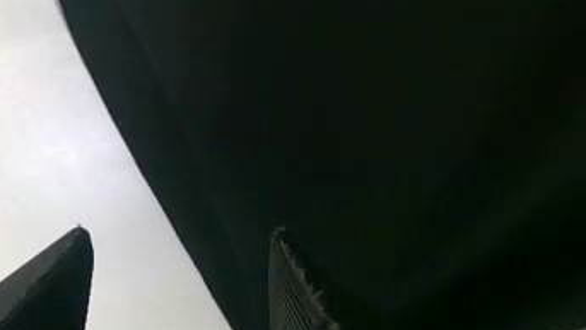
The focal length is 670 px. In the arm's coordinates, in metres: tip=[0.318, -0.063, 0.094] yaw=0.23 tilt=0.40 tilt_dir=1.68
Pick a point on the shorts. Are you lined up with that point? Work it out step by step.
Shorts: at (410, 23)
Going straight down, the gripper lands at: (174, 102)
Offset right in the picture ≈ 0.073 m
Offset up in the picture ≈ 0.027 m
Picture right, in the arm's axes = (cos(yaw), sin(yaw)) = (cos(0.23), sin(0.23)) = (0.974, 0.228)
Picture up, in the arm's axes = (-sin(yaw), cos(yaw)) = (-0.228, 0.974)
Move = offset right · picture right + offset up · picture up = 0.073 · (0.974, 0.228) + 0.027 · (-0.228, 0.974) = (0.065, 0.043) m
Target = tip + move = (0.318, -0.063) + (0.065, 0.043) = (0.383, -0.020) m
Length of the move = √(0.065² + 0.043²) = 0.078 m
Lined up (within 0.02 m)? 0.078 ≥ 0.02, so no
